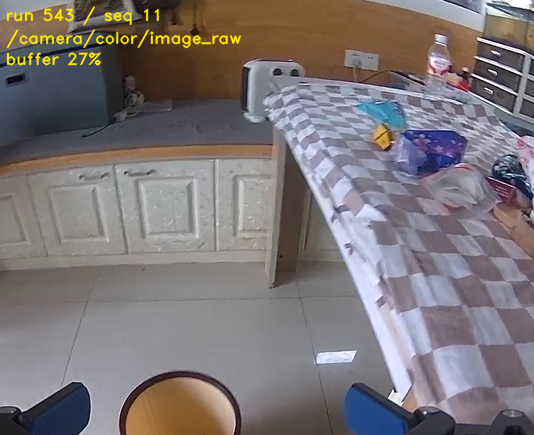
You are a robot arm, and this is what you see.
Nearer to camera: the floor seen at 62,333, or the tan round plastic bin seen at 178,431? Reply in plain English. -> The tan round plastic bin is closer to the camera.
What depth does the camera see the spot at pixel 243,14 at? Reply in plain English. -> Depth: 1559 millimeters.
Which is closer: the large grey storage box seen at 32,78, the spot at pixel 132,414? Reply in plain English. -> It looks like the spot at pixel 132,414 is nearer.
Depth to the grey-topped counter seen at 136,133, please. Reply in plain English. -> It's 1290 millimeters away.
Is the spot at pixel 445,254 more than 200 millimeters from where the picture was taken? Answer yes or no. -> yes
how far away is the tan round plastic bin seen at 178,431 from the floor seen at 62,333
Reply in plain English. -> About 586 millimeters apart.
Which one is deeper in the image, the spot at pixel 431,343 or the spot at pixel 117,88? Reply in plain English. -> Looks like the spot at pixel 117,88.
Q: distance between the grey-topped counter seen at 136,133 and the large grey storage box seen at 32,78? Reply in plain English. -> Roughly 489 millimeters.
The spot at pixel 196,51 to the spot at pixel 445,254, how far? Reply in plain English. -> Somewhere around 1559 millimeters.
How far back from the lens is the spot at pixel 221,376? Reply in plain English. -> I'd estimate 1042 millimeters.
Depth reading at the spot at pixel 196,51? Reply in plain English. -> The spot at pixel 196,51 sits about 1608 millimeters away.
